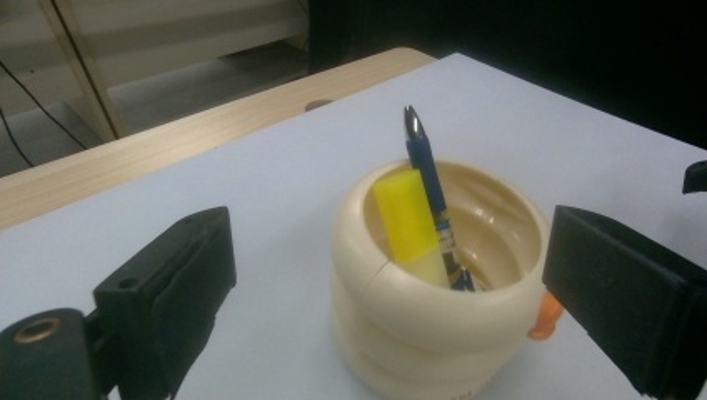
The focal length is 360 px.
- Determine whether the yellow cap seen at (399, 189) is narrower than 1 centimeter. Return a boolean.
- false
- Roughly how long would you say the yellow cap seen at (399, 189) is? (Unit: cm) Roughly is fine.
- 4 centimeters
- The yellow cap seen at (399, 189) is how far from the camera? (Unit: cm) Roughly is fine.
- 17 centimeters
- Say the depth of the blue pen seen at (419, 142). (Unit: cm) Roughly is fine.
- 18 centimeters
